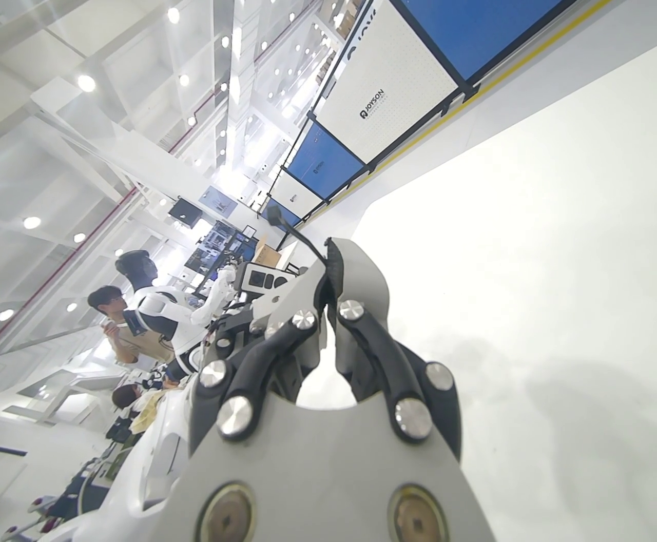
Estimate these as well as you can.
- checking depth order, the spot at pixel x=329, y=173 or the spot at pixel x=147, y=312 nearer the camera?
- the spot at pixel x=147, y=312
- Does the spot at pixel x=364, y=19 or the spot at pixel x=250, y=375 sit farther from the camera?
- the spot at pixel x=364, y=19
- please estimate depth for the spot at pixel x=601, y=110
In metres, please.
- 0.26 m
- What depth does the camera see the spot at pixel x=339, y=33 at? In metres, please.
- 4.92 m
